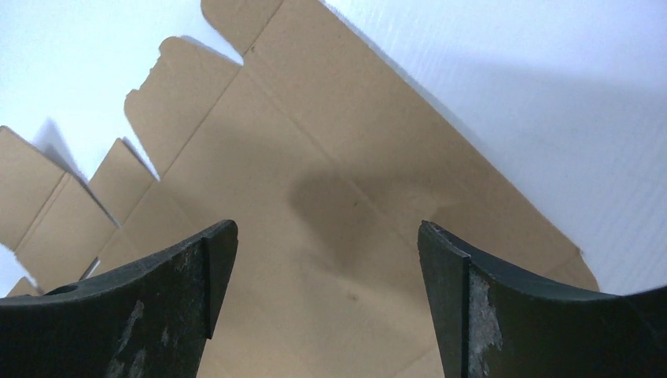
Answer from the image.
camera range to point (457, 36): 14.6cm
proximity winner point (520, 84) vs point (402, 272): point (520, 84)
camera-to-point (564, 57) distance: 13.4cm
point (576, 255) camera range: 13.9cm
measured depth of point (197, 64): 19.1cm
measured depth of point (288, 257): 18.3cm
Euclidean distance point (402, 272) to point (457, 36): 10.9cm
